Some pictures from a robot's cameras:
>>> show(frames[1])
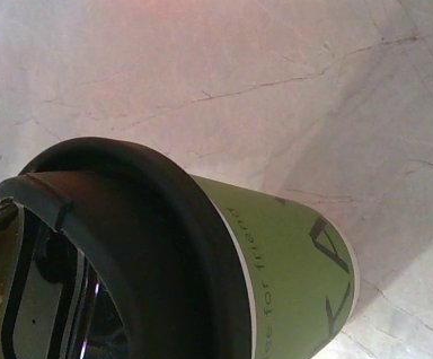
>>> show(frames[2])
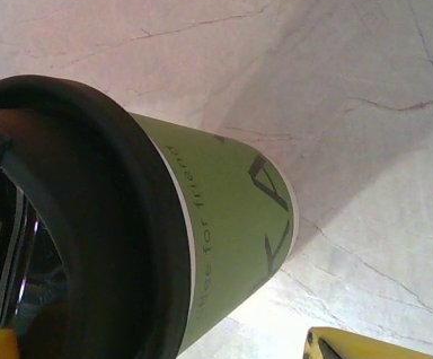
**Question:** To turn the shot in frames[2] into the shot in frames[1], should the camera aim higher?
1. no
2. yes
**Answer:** 2.

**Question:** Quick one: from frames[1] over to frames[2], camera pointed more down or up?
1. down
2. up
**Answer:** 1.

